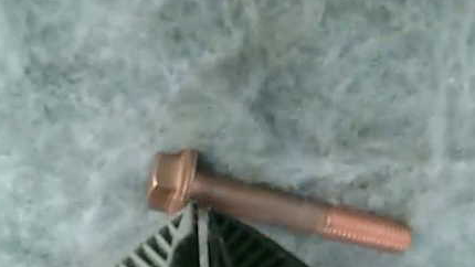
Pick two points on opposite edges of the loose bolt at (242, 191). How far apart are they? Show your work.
True span ≈ 6.7 cm
Edge pixels: (149, 176), (393, 217)
Span in pixels = sqrt((393 - 149)^2 + (217 - 176)^2) = 247 px
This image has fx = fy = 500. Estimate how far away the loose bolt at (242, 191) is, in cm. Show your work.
Distance = focal length * true span / span in pixels = 500 * 6.7 / 247 = 13.6 cm
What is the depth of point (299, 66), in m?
0.121
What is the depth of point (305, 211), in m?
0.133
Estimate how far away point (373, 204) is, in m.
0.136
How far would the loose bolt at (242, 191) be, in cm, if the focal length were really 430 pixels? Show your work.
Distance = focal length * true span / span in pixels = 430 * 6.7 / 247 = 11.7 cm
